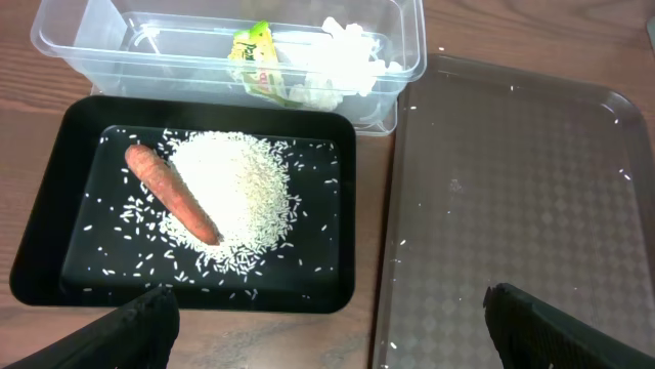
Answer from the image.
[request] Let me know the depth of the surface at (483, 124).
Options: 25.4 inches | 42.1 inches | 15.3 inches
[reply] 15.3 inches
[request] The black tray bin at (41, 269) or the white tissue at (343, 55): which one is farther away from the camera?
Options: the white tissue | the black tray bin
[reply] the white tissue
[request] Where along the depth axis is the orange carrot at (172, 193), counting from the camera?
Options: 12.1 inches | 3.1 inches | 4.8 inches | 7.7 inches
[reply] 12.1 inches
